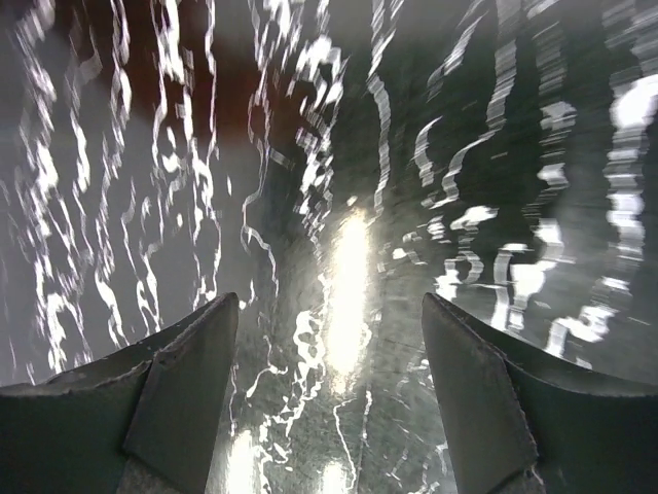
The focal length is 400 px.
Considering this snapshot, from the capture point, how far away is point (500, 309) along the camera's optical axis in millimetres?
250

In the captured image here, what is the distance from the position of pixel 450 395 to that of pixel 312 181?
199 millimetres

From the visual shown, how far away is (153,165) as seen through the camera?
13.42 inches

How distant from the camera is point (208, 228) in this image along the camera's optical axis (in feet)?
1.075

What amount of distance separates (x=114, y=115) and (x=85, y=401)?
1.177 feet

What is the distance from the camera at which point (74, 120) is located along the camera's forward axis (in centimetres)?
37.0

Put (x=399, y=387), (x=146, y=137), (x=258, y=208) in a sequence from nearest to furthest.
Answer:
(x=399, y=387) → (x=258, y=208) → (x=146, y=137)

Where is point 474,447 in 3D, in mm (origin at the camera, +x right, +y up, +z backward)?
(34, -48, -97)

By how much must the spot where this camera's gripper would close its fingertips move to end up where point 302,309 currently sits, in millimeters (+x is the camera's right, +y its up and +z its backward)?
(-21, -24, -155)

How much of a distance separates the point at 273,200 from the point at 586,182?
0.201 metres

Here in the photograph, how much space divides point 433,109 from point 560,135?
2.91 inches

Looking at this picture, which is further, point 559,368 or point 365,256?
point 365,256

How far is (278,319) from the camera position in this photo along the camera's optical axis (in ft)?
1.030

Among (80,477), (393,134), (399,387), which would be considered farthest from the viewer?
(399,387)

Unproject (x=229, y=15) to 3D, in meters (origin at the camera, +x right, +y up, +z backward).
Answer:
(-0.076, 0.173, -0.294)

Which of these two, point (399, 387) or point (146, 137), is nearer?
point (399, 387)

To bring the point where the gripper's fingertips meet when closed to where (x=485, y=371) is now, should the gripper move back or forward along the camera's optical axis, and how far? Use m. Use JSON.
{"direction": "back", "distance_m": 0.059}

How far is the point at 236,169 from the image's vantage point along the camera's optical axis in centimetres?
31.0

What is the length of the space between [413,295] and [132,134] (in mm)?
273

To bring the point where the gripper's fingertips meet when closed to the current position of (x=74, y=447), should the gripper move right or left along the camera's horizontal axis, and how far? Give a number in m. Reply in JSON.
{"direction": "left", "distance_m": 0.036}

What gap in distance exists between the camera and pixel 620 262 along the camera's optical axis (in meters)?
0.222

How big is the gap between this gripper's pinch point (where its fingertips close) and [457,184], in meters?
0.141

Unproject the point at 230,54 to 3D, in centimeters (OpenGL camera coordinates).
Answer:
(-7.6, 14.7, -29.8)

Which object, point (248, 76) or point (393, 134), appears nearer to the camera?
point (393, 134)

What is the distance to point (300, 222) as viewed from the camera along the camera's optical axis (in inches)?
11.60

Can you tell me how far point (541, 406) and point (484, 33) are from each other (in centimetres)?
23.2

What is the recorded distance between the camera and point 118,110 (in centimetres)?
34.8
